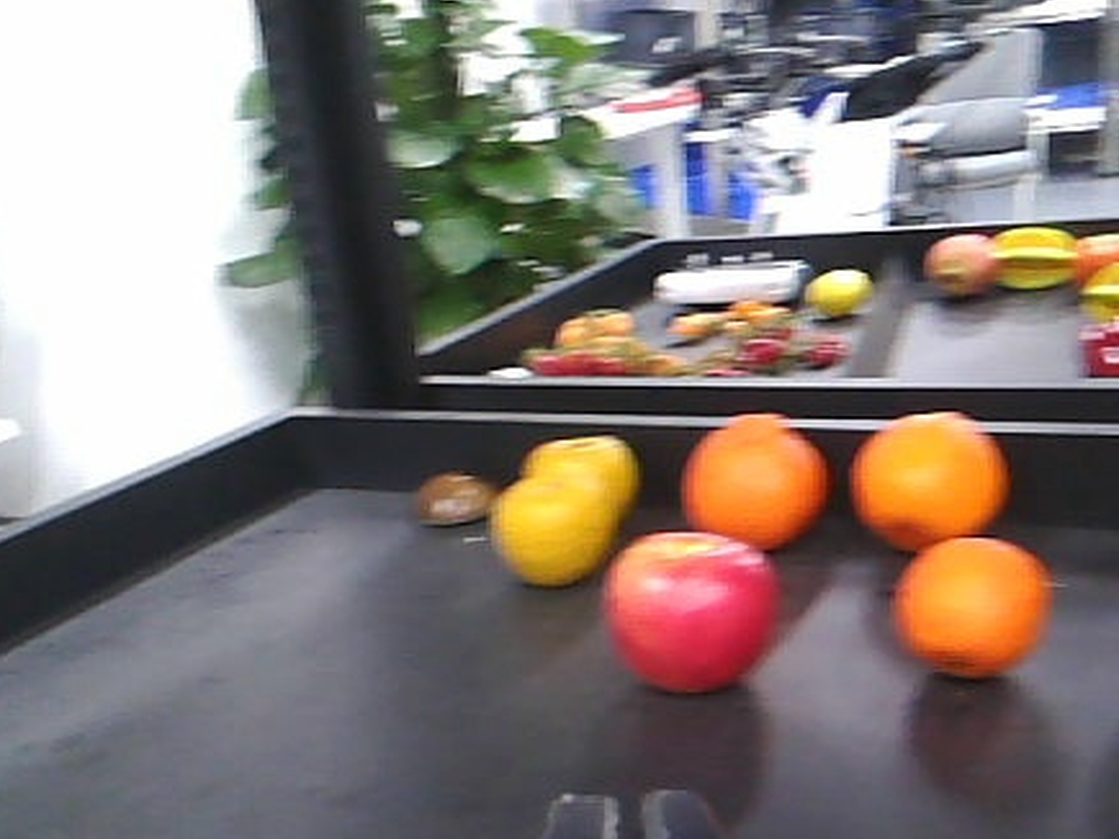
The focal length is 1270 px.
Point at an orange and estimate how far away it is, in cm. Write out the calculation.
Pixel: (929, 477)
Edges: (854, 499), (1003, 456)
Span in pixels = sqrt((1003 - 854)^2 + (499 - 456)^2) = 155 px
Actual span ≈ 10.1 cm
Depth = focal length * actual span / span in pixels = 1270 * 10.1 / 155 = 82.8 cm
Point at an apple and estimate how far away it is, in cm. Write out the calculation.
Pixel: (690, 598)
Edges: (605, 611), (775, 611)
Span in pixels = 775 - 605 = 170 px
Actual span ≈ 9.4 cm
Depth = focal length * actual span / span in pixels = 1270 * 9.4 / 170 = 70.2 cm
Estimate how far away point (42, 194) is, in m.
2.494
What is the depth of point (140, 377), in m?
2.590
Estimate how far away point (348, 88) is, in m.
1.072
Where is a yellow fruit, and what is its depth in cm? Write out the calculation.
Pixel: (554, 521)
Edges: (497, 547), (612, 509)
Span in pixels = sqrt((612 - 497)^2 + (547 - 509)^2) = 121 px
Actual span ≈ 8.5 cm
Depth = focal length * actual span / span in pixels = 1270 * 8.5 / 121 = 89.2 cm
